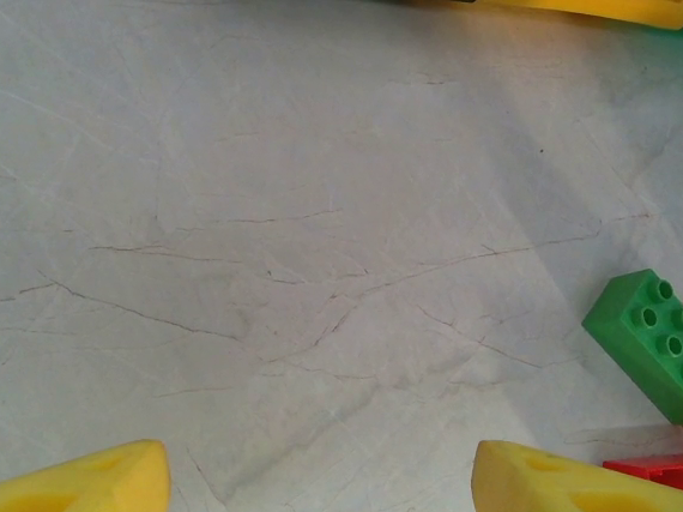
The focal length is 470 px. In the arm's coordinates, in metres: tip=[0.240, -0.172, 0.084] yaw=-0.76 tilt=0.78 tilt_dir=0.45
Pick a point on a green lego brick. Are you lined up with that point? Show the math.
Green lego brick: pixel (656, 338)
Going straight down, the gripper lands at: (253, 447)
Error right in the picture ≈ 0.161 m
Error up in the picture ≈ 0.040 m
Picture right, in the arm's axes = (cos(yaw), sin(yaw)) = (cos(-0.76), sin(-0.76)) = (0.725, -0.689)
Picture up, in the arm's axes = (-sin(yaw), cos(yaw)) = (0.689, 0.725)
Move = error right · picture right + error up · picture up = 0.161 · (0.725, -0.689) + 0.040 · (0.689, 0.725) = (0.144, -0.082) m
New position = tip + move = (0.240, -0.172) + (0.144, -0.082) = (0.384, -0.254) m
Distance to move = √(0.144² + (-0.082)²) = 0.166 m
Lined up (within 0.02 m)? 0.166 ≥ 0.02, so no
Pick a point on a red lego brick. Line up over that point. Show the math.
Red lego brick: pixel (682, 470)
Going straight down, the gripper lands at: (253, 447)
Error right in the picture ≈ 0.162 m
Error up in the picture ≈ -0.011 m
Picture right, in the arm's axes = (cos(yaw), sin(yaw)) = (cos(-0.76), sin(-0.76)) = (0.725, -0.689)
Picture up, in the arm's axes = (-sin(yaw), cos(yaw)) = (0.689, 0.725)
Move = error right · picture right + error up · picture up = 0.162 · (0.725, -0.689) + (-0.011) · (0.689, 0.725) = (0.110, -0.120) m
New position = tip + move = (0.240, -0.172) + (0.110, -0.120) = (0.350, -0.292) m
Distance to move = √(0.110² + (-0.120)²) = 0.163 m
Lined up before moving (within 0.02 m)? 0.163 ≥ 0.02, so no
